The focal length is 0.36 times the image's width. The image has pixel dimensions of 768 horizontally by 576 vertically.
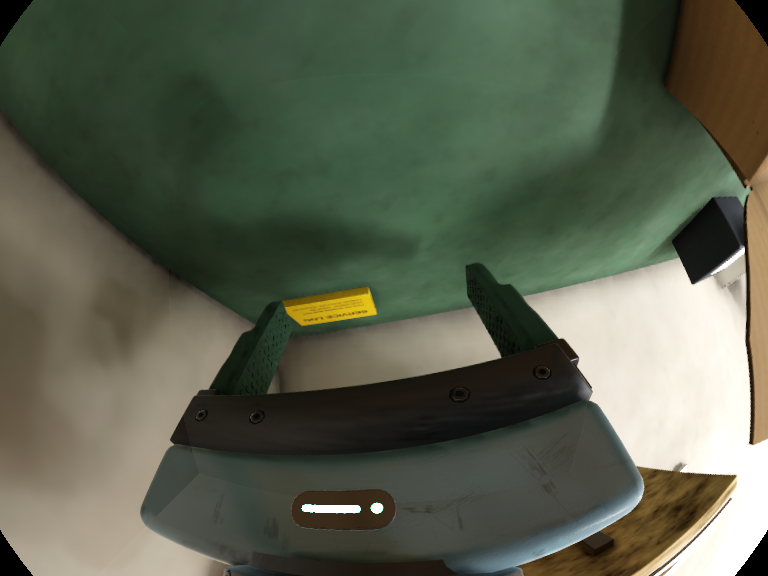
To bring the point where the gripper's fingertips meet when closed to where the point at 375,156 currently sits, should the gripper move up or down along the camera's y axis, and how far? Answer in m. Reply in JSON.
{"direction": "up", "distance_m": 0.068}

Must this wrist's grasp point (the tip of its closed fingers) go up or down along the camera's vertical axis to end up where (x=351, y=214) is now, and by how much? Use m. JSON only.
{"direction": "up", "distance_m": 0.049}

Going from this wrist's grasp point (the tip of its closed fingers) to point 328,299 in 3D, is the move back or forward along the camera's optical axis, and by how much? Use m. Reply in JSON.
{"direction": "forward", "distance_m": 0.090}

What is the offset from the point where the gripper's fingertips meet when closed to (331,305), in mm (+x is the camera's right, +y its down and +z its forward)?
(-43, 11, 100)

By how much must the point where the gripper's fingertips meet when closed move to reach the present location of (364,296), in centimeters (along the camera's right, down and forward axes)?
(-1.2, 0.2, 9.1)

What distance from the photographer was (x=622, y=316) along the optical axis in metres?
0.301

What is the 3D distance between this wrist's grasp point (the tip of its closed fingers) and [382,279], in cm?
8.5

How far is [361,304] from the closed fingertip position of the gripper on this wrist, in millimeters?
109

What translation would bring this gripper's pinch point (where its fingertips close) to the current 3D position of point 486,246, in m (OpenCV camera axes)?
(0.088, -0.039, 0.056)

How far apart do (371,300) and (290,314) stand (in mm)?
82

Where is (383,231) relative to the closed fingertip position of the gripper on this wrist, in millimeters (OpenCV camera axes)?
(5, -42, 23)

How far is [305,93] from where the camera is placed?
85mm

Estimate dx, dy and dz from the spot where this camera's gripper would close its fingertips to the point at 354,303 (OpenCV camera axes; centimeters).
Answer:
(-2.2, 0.9, 10.3)

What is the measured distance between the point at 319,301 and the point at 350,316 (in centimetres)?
5.2

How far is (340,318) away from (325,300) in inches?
1.95

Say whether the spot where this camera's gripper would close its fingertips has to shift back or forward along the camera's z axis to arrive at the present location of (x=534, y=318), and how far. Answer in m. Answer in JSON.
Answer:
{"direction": "back", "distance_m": 0.062}

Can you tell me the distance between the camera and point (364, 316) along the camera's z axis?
0.314m

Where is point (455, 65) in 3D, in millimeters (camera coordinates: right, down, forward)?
(28, -87, 80)

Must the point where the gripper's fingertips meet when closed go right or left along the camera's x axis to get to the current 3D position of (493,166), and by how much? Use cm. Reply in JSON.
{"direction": "right", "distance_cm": 6.6}

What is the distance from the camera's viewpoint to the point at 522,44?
0.068m
